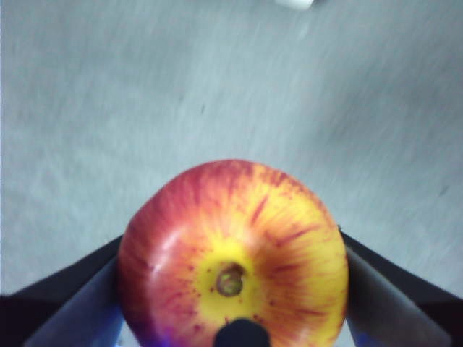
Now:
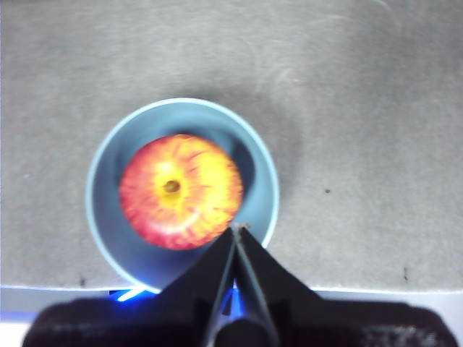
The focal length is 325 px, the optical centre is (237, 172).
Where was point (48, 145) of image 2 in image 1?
hidden
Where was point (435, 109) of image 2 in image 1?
hidden
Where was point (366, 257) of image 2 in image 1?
out of view
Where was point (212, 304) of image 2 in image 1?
on the gripper
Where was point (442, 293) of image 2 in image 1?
out of view
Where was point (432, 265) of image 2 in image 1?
out of view
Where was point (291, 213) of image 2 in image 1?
out of view
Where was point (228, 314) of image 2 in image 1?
on the gripper
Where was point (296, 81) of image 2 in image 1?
hidden
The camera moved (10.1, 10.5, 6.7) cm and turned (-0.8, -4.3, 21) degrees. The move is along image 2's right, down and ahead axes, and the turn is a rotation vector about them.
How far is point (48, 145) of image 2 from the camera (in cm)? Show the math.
Same point in image 1: hidden, so can't triangulate
Depth ≈ 27.4 cm
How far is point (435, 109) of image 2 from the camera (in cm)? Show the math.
Same point in image 1: hidden, so can't triangulate
Depth ≈ 23.0 cm
